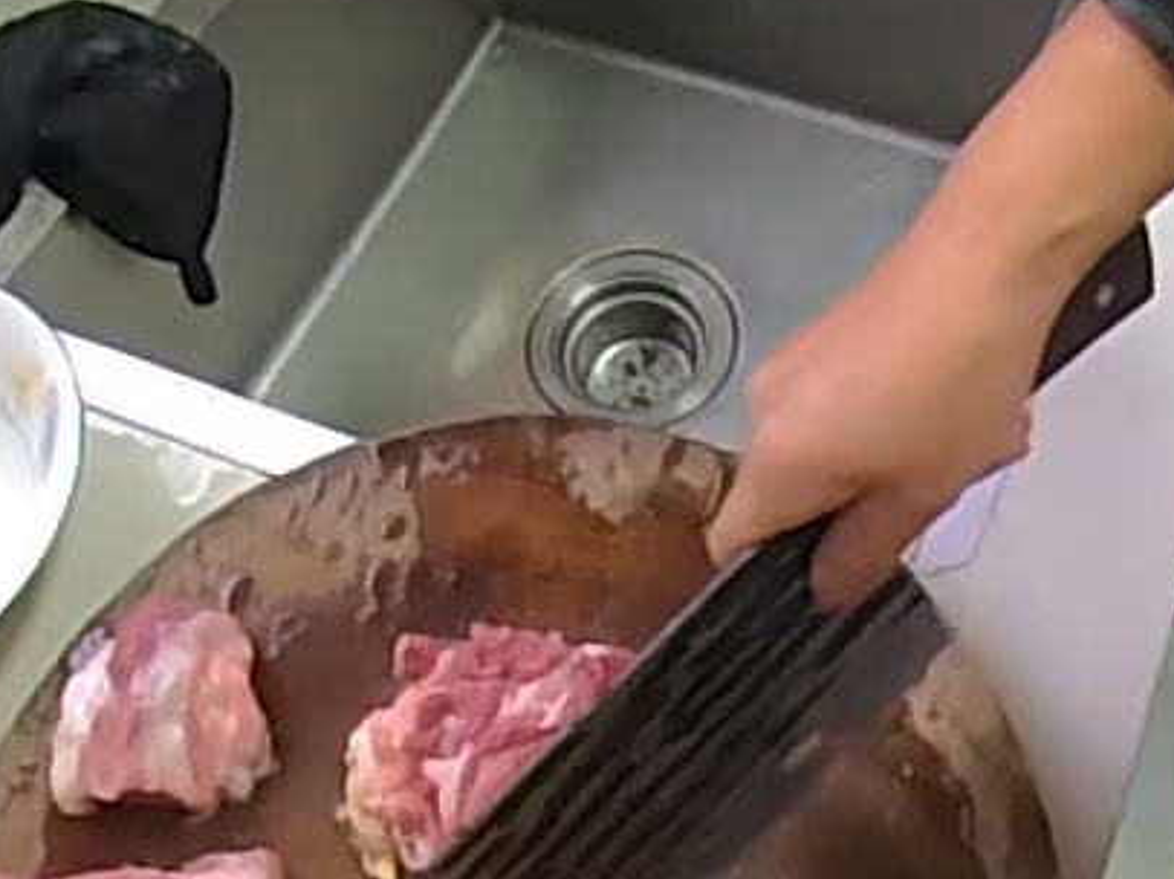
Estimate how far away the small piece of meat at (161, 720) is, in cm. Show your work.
Edge pixels: (52, 739), (273, 739)
True span: about 6.9 cm
Span in pixels = 273 - 52 = 221 px
Focal length: about 1620 px
Distance from the camera = focal length * true span / span in pixels = 1620 * 6.9 / 221 = 50.6 cm
